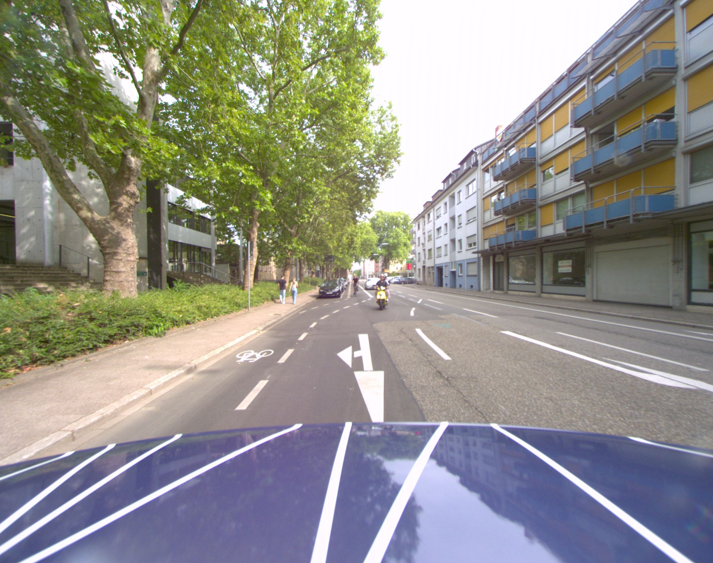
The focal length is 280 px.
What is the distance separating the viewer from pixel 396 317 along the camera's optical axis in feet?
37.5

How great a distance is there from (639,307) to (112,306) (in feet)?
62.1

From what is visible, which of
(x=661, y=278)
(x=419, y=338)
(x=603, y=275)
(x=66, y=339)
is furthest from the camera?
(x=603, y=275)

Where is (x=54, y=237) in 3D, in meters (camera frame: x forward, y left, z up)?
(13.18, 14.51, 2.12)

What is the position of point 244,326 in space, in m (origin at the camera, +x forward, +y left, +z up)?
(9.93, 3.99, -1.58)

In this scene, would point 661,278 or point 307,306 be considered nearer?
point 661,278

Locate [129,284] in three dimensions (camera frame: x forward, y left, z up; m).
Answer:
(6.84, 5.62, -0.07)

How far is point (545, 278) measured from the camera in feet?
62.3

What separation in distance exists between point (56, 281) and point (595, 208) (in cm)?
2564

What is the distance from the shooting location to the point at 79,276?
13168 millimetres

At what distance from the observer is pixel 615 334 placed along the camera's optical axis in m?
8.12

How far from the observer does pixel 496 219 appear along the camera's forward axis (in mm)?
24864

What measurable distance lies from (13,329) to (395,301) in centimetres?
1640

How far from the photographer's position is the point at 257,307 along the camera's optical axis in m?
14.4

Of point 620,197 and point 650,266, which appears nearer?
point 650,266

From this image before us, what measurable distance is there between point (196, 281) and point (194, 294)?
11862mm

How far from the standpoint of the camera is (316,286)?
40.4 meters

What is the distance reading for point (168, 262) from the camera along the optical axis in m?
21.0

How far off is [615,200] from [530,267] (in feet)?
32.0

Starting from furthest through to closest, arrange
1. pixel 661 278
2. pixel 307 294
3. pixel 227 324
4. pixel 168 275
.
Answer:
pixel 307 294 > pixel 168 275 > pixel 661 278 > pixel 227 324

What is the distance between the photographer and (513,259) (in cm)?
2299

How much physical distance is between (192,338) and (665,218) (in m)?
16.7
